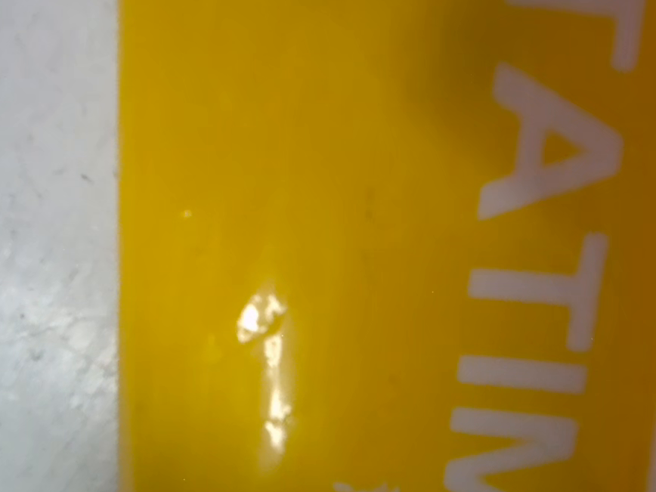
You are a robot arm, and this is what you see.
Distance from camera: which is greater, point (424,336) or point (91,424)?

point (91,424)

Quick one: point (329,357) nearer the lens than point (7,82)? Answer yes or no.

yes

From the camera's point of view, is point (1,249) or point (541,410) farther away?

point (1,249)

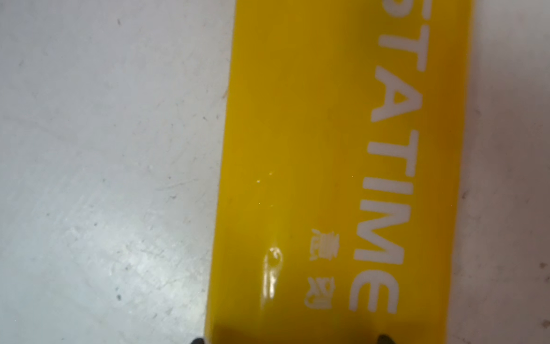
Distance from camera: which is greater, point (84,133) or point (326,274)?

point (84,133)

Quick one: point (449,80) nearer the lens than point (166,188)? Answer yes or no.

yes

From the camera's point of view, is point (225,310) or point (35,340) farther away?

point (35,340)

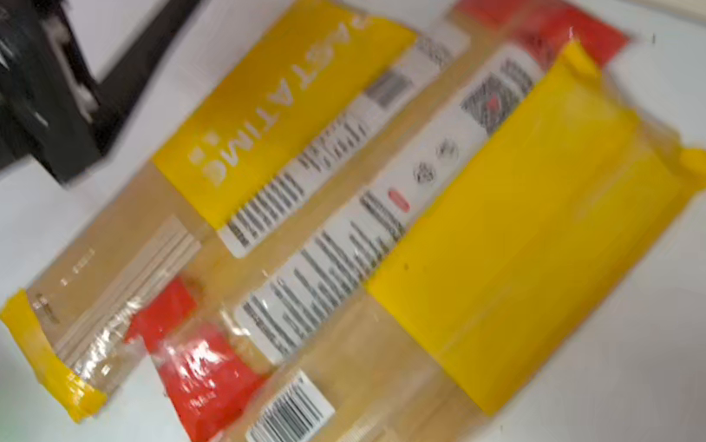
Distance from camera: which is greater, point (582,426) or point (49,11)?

point (582,426)

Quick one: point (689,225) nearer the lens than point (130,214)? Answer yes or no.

yes

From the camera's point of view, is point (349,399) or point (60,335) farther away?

point (60,335)

